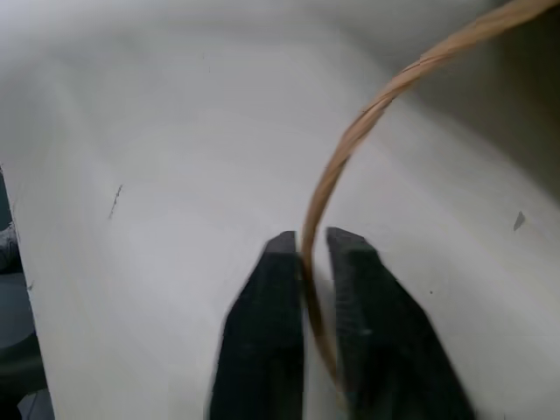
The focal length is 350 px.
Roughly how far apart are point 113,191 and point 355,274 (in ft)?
0.385

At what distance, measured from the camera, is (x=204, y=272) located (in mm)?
125

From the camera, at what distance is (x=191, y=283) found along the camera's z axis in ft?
0.406

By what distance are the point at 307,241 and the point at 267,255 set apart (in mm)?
24

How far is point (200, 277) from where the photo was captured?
12.4 cm

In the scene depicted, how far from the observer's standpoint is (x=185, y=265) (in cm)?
12.8

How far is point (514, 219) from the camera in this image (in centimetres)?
12.1

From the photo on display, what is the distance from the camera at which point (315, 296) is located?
9.1cm

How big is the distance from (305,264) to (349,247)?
1.7cm

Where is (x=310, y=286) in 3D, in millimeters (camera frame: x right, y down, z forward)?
(9, 20, 92)

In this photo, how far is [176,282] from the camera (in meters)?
0.125

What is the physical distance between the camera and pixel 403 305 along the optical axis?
67 mm

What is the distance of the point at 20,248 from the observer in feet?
0.458

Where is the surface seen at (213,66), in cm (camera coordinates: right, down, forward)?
(-3.2, -7.4, 17.7)

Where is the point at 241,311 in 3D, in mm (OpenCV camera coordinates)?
(-7, 20, 68)
